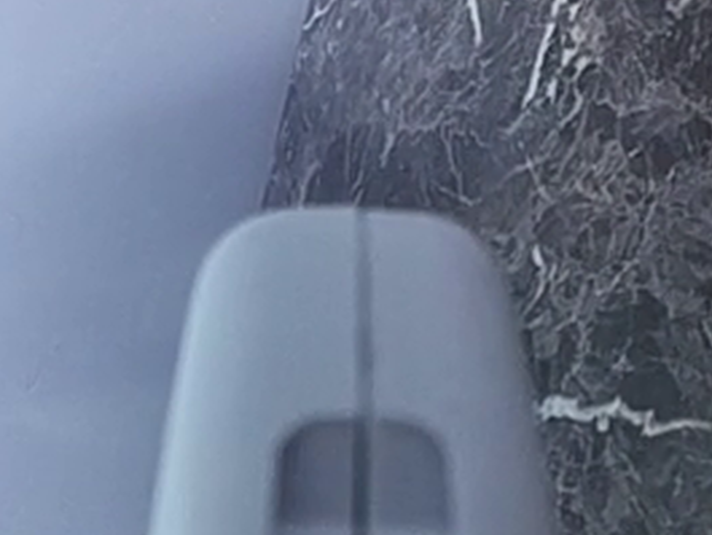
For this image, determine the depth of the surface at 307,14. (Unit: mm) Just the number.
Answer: 650
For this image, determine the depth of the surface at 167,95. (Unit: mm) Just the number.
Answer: 684
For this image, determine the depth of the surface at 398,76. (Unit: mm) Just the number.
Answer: 398
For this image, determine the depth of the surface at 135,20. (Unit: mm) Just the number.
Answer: 669
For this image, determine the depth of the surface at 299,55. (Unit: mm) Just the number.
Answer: 644
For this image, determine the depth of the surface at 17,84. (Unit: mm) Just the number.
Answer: 658
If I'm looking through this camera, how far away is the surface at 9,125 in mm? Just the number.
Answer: 662
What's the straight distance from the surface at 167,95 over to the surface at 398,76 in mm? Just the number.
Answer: 331
